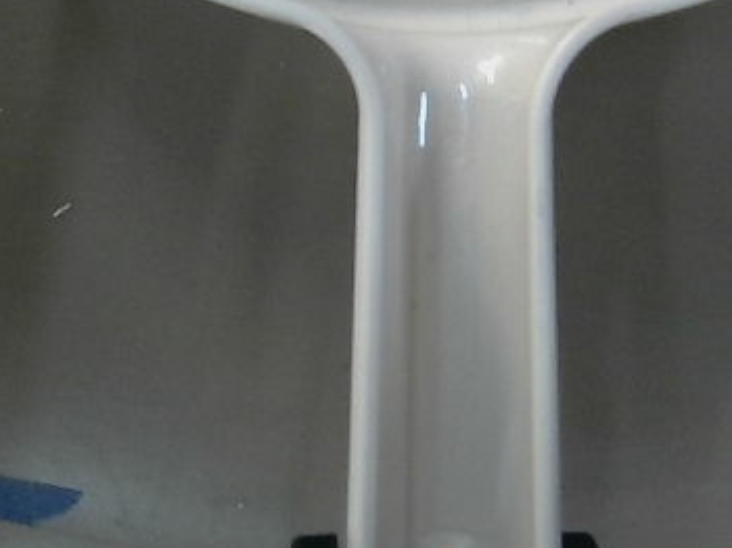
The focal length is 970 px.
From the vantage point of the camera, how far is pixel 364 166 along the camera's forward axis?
155 millimetres

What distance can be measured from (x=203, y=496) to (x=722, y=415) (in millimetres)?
115

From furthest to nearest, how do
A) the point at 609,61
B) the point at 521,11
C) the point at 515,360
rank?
the point at 609,61 → the point at 521,11 → the point at 515,360

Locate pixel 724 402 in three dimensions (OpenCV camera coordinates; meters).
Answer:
(0.078, 0.028, 0.212)

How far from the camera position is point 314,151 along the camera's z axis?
0.21 metres

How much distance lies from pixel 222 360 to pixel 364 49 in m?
0.08

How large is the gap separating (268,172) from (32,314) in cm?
6.2

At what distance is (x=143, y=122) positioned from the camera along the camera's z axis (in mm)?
216

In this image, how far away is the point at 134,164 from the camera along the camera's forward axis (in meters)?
0.22

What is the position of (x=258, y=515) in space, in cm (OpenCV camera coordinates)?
(-2.4, 5.4, 21.7)

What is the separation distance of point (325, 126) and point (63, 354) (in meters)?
0.08

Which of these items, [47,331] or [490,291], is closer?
[490,291]

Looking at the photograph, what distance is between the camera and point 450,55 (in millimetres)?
163

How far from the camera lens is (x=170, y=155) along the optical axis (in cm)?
21.6

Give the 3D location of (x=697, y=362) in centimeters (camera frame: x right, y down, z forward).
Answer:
(7.2, 1.9, 21.2)

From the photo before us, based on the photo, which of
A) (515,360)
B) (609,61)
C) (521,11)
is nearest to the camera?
(515,360)

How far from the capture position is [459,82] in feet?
0.53

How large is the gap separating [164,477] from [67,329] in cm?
4.0

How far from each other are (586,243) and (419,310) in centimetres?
7.0

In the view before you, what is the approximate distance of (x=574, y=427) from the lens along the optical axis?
21.4 cm

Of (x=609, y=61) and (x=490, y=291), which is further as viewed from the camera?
(x=609, y=61)

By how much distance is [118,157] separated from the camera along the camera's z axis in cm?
21.7

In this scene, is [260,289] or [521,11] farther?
[260,289]
